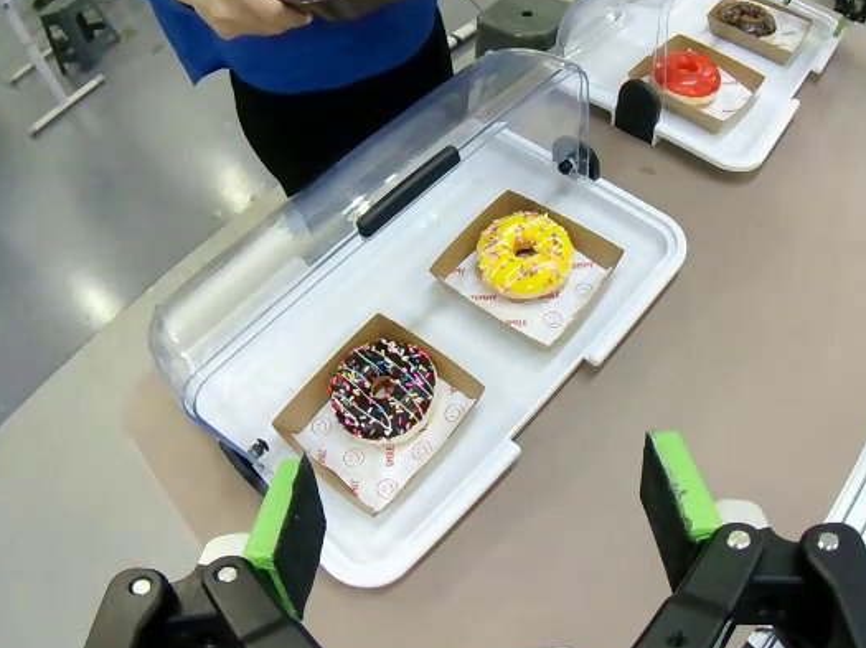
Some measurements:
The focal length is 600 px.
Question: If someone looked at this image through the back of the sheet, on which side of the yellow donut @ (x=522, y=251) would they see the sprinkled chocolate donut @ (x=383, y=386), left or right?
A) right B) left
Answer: A

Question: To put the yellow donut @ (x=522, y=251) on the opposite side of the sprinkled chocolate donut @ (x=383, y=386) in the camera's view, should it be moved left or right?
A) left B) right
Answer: A

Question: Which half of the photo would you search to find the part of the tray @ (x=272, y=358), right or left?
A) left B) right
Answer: A

